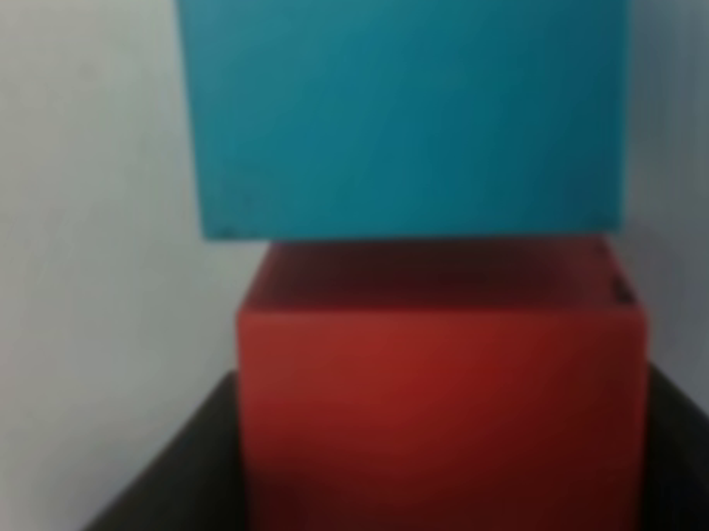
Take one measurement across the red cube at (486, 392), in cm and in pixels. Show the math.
Actual size ≈ 4.1 cm
Opposite edges: (240, 392), (644, 392)
Apparent size = 644 - 240 = 404 px
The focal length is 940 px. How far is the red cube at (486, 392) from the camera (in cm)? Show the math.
Distance = focal length × actual size / apparent size = 940 × 4.1 / 404 = 9.5 cm
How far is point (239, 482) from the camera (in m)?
0.102
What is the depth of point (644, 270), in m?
0.130
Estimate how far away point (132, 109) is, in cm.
12.4
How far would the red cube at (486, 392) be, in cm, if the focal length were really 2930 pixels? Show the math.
Distance = focal length × actual size / apparent size = 2930 × 4.1 / 404 = 29.7 cm
